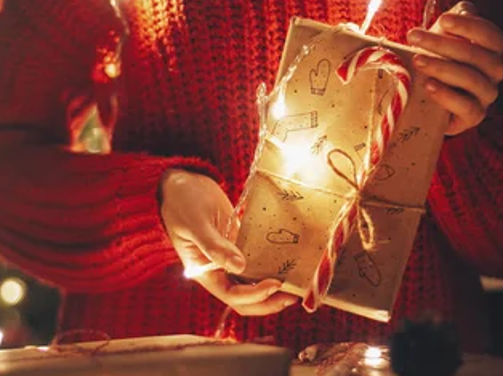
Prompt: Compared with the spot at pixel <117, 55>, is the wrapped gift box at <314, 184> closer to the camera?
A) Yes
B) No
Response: A

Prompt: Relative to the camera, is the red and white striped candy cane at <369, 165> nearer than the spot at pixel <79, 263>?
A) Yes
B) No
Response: A

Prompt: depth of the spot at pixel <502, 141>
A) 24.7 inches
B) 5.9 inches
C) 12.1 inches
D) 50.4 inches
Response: D

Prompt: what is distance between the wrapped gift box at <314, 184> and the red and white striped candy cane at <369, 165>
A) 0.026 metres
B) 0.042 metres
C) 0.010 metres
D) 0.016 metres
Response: B

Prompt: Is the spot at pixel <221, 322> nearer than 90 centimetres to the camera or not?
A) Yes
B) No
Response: B

